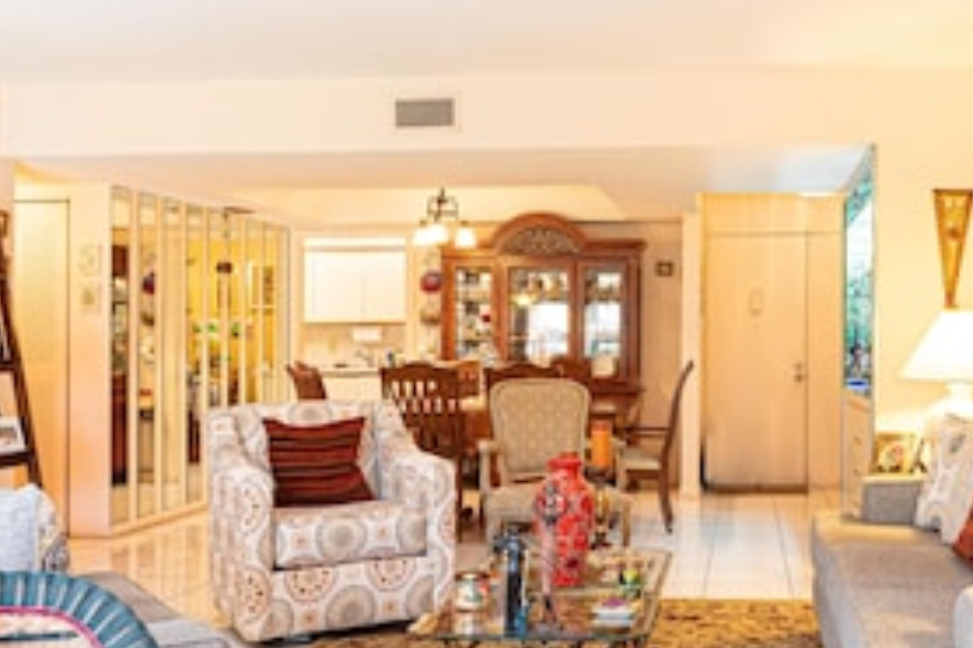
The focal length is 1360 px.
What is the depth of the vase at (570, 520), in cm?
398.0
